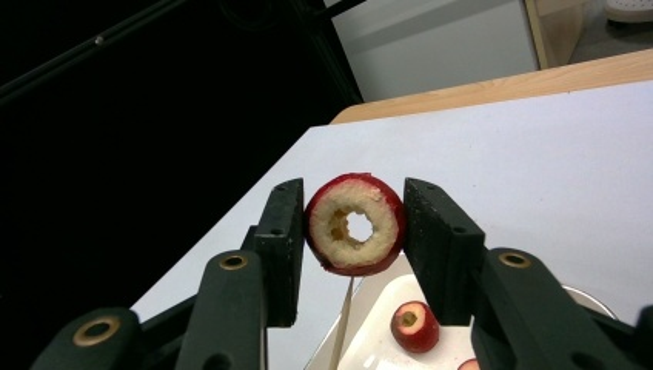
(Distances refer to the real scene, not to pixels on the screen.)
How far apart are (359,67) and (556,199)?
154.8 centimetres

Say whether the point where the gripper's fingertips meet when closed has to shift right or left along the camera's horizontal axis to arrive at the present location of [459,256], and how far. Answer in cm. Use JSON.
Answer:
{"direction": "right", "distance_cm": 2.0}

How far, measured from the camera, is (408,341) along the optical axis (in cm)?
19.6

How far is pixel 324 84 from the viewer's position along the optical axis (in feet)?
4.808

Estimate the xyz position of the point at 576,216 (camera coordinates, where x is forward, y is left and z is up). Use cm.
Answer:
(21.9, -16.6, -2.0)

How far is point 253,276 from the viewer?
6.4 centimetres

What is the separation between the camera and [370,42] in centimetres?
156.3

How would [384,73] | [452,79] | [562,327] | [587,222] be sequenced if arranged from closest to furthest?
[562,327], [587,222], [452,79], [384,73]

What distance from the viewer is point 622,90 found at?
0.284 m

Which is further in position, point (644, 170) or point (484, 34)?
point (484, 34)

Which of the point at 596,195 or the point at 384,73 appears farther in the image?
the point at 384,73

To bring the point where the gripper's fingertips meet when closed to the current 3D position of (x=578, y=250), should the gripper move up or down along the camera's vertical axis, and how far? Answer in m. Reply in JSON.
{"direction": "down", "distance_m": 0.031}

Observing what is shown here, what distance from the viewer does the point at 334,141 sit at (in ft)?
1.711

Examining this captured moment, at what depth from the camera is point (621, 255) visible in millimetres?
188

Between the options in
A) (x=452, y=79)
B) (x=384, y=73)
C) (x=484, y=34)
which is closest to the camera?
(x=484, y=34)

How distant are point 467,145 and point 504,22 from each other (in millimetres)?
1169

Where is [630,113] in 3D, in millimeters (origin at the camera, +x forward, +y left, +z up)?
(262, -241, 57)

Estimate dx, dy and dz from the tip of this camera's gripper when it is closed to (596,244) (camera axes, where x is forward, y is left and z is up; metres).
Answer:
(0.087, -0.154, -0.027)

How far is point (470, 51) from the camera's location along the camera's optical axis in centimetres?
134.6

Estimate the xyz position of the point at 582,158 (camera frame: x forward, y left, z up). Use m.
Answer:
(0.252, -0.196, 0.021)

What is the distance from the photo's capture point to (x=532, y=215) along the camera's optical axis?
0.237 meters

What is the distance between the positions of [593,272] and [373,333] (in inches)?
5.39

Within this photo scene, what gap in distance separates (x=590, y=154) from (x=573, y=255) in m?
0.095

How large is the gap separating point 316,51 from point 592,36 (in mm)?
1174

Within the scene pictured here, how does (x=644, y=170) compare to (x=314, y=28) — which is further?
(x=314, y=28)

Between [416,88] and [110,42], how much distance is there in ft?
3.993

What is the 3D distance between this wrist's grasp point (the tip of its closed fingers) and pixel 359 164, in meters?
0.316
